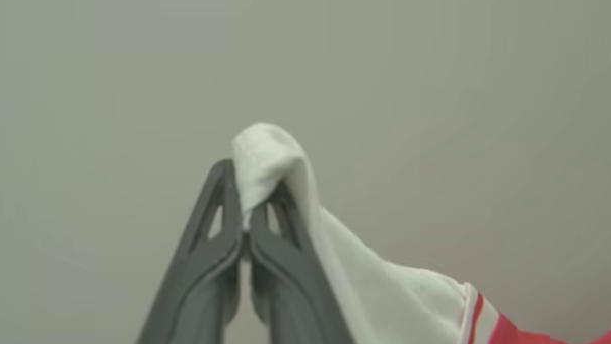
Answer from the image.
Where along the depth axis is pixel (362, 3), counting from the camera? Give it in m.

0.317 m.

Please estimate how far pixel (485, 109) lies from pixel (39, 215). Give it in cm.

29.8 cm.

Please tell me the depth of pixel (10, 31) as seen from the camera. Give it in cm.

25.2 cm.

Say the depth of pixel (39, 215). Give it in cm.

27.0 cm.

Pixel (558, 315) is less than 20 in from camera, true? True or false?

True.

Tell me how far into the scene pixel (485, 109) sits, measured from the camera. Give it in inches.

14.0 in.

